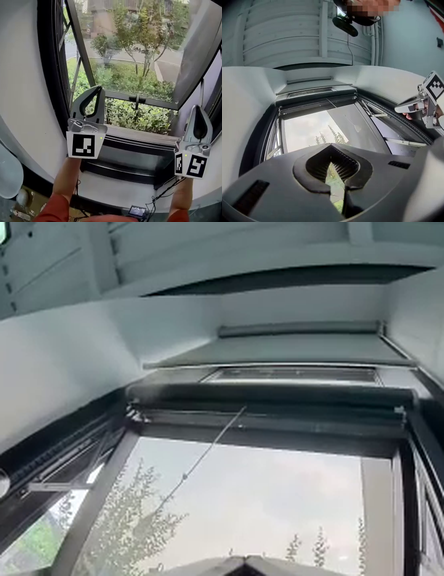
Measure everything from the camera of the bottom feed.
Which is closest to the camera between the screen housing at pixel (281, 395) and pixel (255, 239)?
The screen housing at pixel (281, 395).
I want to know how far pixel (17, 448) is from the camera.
About 40.9 cm.
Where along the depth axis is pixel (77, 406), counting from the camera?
About 55.3 cm.
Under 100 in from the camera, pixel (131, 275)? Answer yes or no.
Yes.
